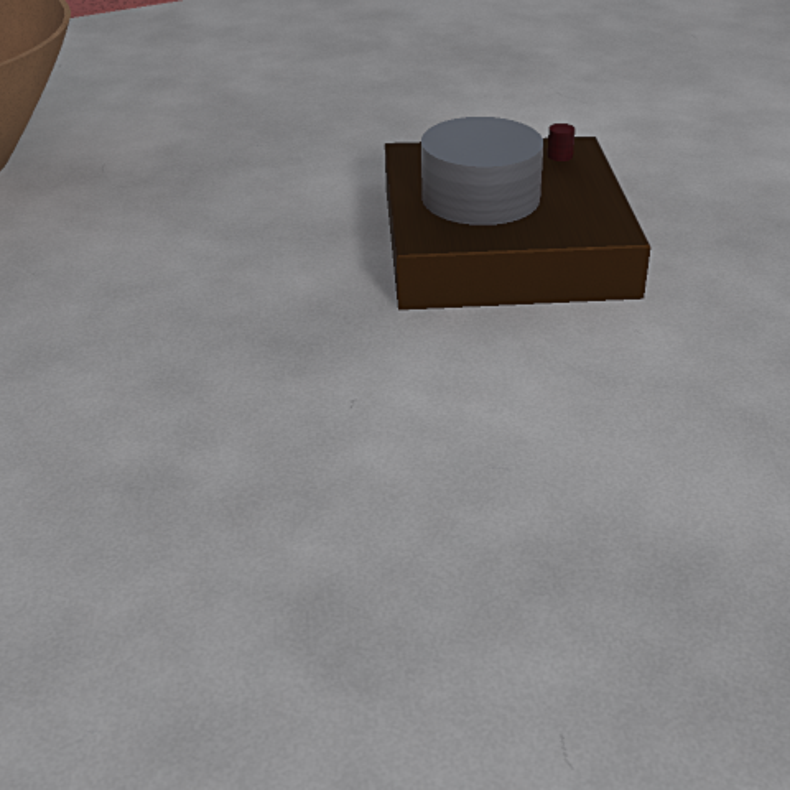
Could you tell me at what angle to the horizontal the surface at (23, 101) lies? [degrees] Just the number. 56
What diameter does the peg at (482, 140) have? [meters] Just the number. 0.032
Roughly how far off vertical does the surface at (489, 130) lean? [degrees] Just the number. 90
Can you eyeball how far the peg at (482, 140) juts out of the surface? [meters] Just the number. 0.016
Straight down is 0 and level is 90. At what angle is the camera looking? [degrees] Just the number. 53
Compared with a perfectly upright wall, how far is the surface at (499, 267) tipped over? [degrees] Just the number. 0
